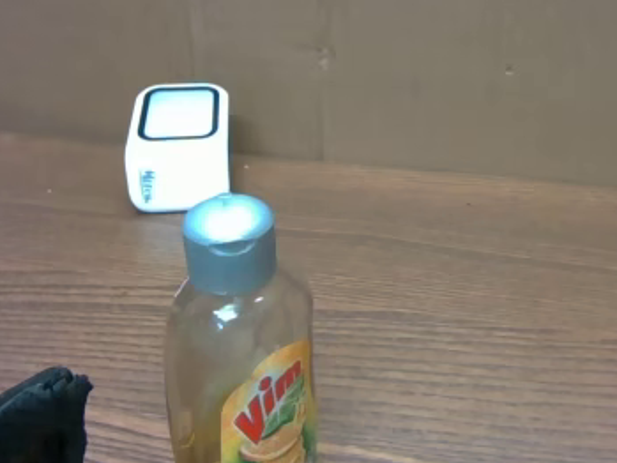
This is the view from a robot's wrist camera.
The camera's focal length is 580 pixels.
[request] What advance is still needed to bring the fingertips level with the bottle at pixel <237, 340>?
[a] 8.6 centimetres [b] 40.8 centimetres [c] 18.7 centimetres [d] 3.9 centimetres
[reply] [a] 8.6 centimetres
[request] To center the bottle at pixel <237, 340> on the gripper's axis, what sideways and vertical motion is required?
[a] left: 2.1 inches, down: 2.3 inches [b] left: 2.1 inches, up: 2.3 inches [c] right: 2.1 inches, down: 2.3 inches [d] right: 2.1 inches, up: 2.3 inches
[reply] [a] left: 2.1 inches, down: 2.3 inches
